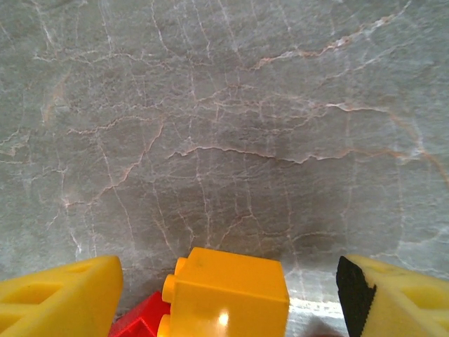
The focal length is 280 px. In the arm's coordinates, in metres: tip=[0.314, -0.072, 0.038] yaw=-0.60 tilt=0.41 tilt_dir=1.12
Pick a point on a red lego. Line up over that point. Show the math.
Red lego: pixel (141, 322)
Spot straight below the gripper: (225, 266)
Gap right in the picture: about -0.033 m
Gap up in the picture: about -0.025 m
Picture right, in the arm's axes = (cos(yaw), sin(yaw)) = (cos(-0.60), sin(-0.60)) = (0.825, -0.565)
Picture up, in the arm's axes = (-sin(yaw), cos(yaw)) = (0.565, 0.825)
Move = gap right * picture right + gap up * picture up = -0.033 * (0.825, -0.565) + (-0.025) * (0.565, 0.825) = (-0.041, -0.002) m
Target = tip + move = (0.314, -0.072) + (-0.041, -0.002) = (0.273, -0.074) m
Distance to move = sqrt((-0.041)^2 + (-0.002)^2) = 0.041 m
Lined up before the move (within 0.02 m)? 0.041 >= 0.02, so no
